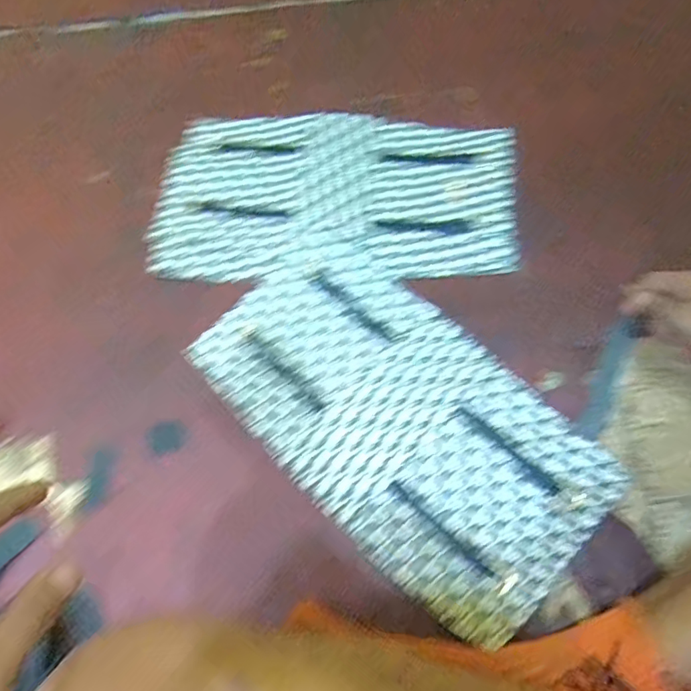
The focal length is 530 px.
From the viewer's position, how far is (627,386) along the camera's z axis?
22.20 inches

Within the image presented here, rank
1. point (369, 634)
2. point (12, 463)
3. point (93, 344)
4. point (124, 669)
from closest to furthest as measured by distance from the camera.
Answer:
point (124, 669), point (369, 634), point (12, 463), point (93, 344)

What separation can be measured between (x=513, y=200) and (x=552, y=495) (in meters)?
0.351

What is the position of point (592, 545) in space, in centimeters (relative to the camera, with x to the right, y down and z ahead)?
(23.1, 18.6, 49.7)

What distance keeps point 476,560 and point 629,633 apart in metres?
0.128

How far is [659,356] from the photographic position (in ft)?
1.846

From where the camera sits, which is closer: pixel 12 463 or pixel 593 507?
pixel 593 507

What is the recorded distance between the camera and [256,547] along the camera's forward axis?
49.1cm

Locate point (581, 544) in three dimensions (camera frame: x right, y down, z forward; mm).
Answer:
(218, 184, 491)

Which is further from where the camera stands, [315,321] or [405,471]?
[315,321]

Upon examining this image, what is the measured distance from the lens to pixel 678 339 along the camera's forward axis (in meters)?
0.509

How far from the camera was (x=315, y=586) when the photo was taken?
0.476 metres

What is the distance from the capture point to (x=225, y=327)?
61.0 centimetres

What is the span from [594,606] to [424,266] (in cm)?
38.5

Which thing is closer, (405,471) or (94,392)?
(405,471)

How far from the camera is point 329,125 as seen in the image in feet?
2.406

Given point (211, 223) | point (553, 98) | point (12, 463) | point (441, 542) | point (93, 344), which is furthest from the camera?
point (93, 344)

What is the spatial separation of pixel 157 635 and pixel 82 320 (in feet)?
2.241

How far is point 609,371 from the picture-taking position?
56.9 cm

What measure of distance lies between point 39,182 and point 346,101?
49.6 centimetres

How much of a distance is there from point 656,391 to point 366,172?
16.78 inches

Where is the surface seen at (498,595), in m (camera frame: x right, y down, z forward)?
(0.135, 0.220, 0.469)

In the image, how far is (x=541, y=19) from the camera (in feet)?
1.937
